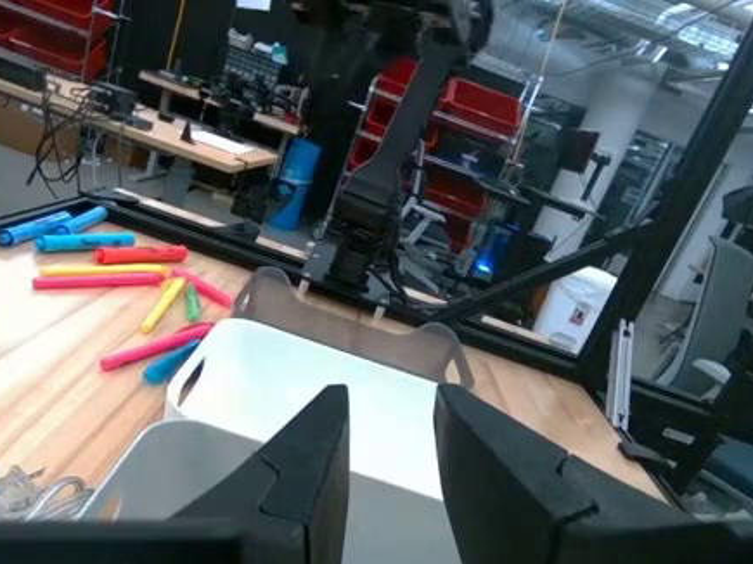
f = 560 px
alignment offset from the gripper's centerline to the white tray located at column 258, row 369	6.8cm left, 10.2cm down
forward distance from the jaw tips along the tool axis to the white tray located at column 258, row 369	23.6cm
